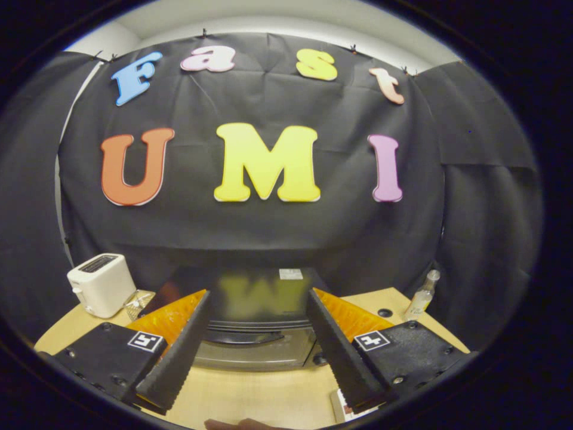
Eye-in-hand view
(1) Taking the toaster oven near (x=255, y=334) as the reference, how far behind it is the spot at pixel (x=347, y=282) in depth?
Solution: 49.2 centimeters
(2) Taking the spot at pixel (x=378, y=328) as the reference, how far behind it is the spot at pixel (x=225, y=123) in depth?
Solution: 48.8 centimeters
(3) How distant is the spot at pixel (x=378, y=328) from the toaster oven near (x=255, y=334)?
Solution: 20.1 centimeters
(4) If you measured straight from the spot at pixel (x=321, y=206) to the spot at pixel (x=276, y=186) with a ruler, what would you get?
Solution: 17.0 centimeters
(5) At what distance from the camera does the spot at pixel (x=307, y=182) appear?
Solution: 63.4 centimeters
(6) What distance is the spot at pixel (x=321, y=206) from the camera at?
Solution: 64.7 centimeters
(7) What's the straight distance from the spot at pixel (x=307, y=182) over to the spot at pixel (x=347, y=282)?
Solution: 47.2 centimeters
